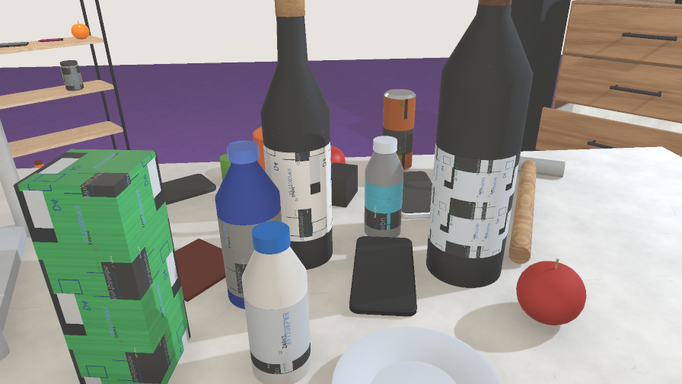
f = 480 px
Looking at the spot at (568, 284) and the box at (109, 263), the one further back is the spot at (568, 284).
The straight-line distance between the spot at (117, 353) and the spot at (348, 169) is 427 millimetres.
In this image, the depth of the bottle at (478, 148) is roughly 472 millimetres.
Along the viewing axis, the spot at (537, 298) lies beyond the spot at (269, 224) by 72 millimetres.
The depth of the spot at (15, 229) minus the depth of the spot at (117, 353) comes out to 238 millimetres.
The depth of the phone at (384, 277) is 549 millimetres.
Relative to the camera, the spot at (348, 169) sits at a depth of 738 millimetres.
